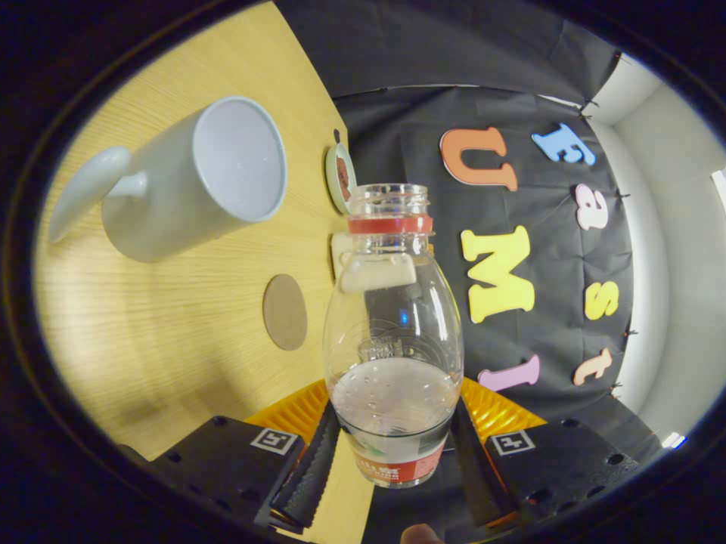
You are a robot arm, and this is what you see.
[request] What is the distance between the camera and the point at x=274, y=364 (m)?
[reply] approx. 0.282 m
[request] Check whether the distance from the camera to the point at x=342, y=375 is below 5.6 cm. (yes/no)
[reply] no
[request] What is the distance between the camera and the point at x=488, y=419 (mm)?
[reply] approx. 78 mm
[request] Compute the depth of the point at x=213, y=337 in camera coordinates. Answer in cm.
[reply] approx. 20.9 cm
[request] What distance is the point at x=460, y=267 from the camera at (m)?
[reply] approx. 0.771 m
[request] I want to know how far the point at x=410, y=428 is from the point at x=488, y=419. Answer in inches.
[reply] approx. 1.4 in
